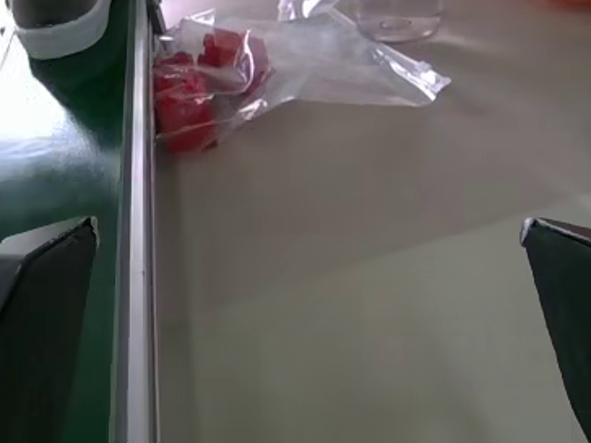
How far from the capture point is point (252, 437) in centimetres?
23.4

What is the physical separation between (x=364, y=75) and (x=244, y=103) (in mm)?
81

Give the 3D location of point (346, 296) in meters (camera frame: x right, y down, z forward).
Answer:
(0.022, 0.032, 0.281)

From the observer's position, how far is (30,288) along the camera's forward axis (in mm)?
73

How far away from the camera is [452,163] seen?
1.106ft

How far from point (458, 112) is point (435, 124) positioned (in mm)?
16

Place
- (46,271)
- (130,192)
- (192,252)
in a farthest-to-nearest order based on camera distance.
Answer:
1. (192,252)
2. (130,192)
3. (46,271)

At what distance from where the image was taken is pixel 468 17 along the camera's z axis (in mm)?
448

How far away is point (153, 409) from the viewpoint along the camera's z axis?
173 mm

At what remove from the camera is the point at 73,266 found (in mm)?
90

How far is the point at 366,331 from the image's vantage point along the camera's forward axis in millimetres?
264

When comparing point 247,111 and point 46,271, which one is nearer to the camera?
point 46,271

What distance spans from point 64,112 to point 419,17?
10.05 inches

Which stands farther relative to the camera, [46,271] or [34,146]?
[34,146]

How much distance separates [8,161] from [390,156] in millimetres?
193

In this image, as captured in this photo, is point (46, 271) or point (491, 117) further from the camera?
point (491, 117)

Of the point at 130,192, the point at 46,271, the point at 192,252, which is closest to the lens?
the point at 46,271

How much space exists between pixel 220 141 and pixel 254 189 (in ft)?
0.168

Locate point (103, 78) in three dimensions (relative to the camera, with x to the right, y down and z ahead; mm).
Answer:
(-95, -71, 310)

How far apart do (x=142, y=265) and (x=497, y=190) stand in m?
0.183

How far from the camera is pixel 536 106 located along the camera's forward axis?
0.362 m

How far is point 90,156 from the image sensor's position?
0.255 metres

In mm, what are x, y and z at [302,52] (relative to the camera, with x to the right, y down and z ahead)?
(4, -110, 415)
